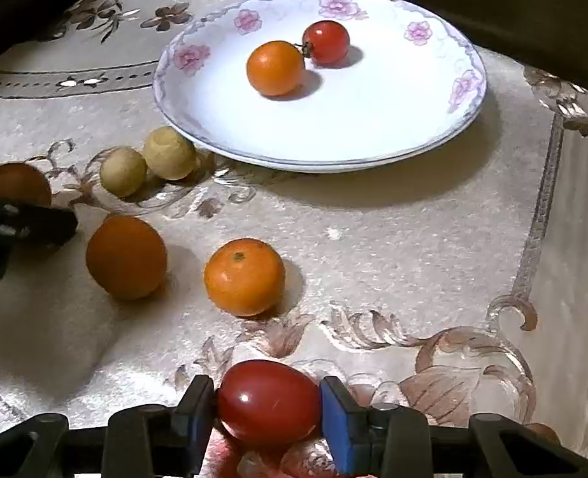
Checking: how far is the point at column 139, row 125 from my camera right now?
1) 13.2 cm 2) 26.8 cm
2)
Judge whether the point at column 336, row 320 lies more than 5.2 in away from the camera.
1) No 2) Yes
2)
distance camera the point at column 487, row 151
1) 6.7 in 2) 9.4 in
2)
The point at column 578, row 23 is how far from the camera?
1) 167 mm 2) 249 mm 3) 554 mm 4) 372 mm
2)
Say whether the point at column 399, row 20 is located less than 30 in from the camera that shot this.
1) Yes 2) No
1)
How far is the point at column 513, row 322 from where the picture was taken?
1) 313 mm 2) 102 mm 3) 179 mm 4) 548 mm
3)
